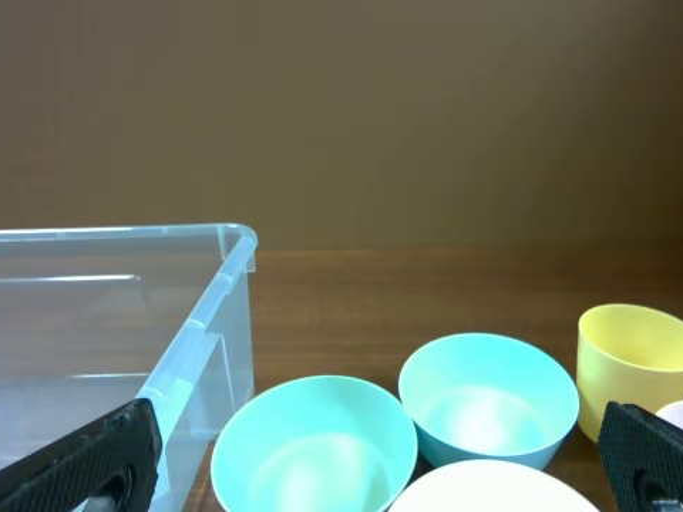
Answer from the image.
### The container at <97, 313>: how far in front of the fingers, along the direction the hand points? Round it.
approx. 24 cm

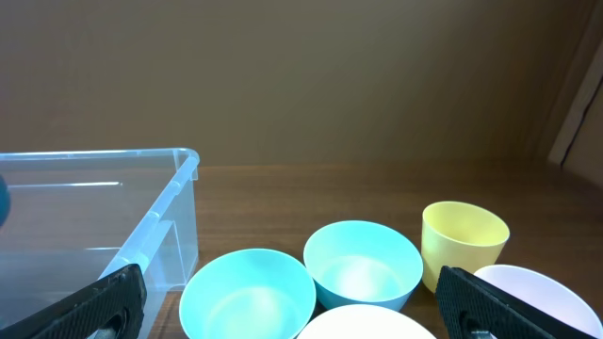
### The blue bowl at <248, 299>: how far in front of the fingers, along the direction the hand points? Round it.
approx. 16 cm

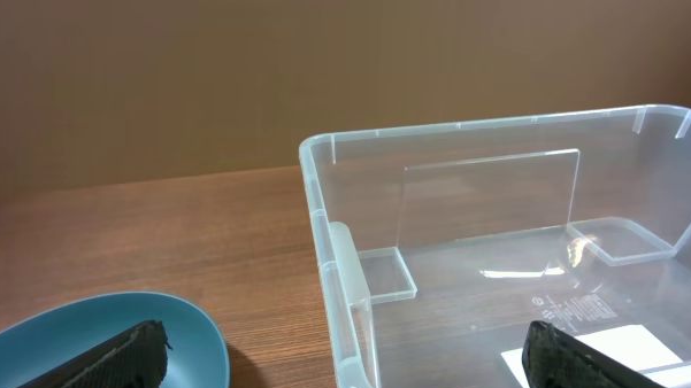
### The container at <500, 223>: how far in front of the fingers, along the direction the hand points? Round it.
approx. 29 cm

